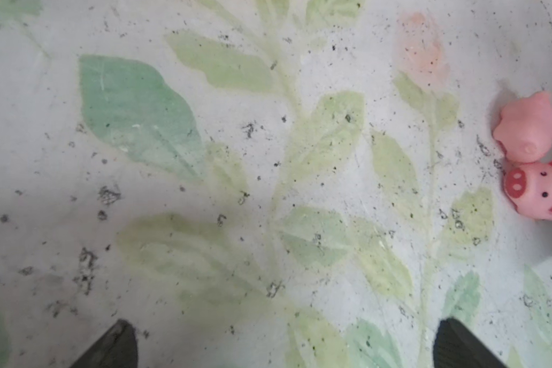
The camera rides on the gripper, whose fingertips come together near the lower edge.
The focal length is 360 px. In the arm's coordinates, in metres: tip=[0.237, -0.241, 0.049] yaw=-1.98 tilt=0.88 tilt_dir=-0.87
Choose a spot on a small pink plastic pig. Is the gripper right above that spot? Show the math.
Small pink plastic pig: at (531, 127)
Spot straight below the gripper: (232, 324)
Error right in the image ≈ 0.179 m
Error up in the image ≈ 0.091 m
Image right, in the arm's axes = (cos(yaw), sin(yaw)) = (cos(-1.98), sin(-1.98)) = (-0.398, -0.917)
Image up, in the arm's axes = (-sin(yaw), cos(yaw)) = (0.917, -0.398)
Move = error right · image right + error up · image up = 0.179 · (-0.398, -0.917) + 0.091 · (0.917, -0.398) = (0.012, -0.200) m
Target = tip + move = (0.237, -0.241) + (0.012, -0.200) = (0.249, -0.441) m
Length of the move = √(0.012² + (-0.200)²) = 0.200 m
Lined up (within 0.02 m)? 0.200 ≥ 0.02, so no
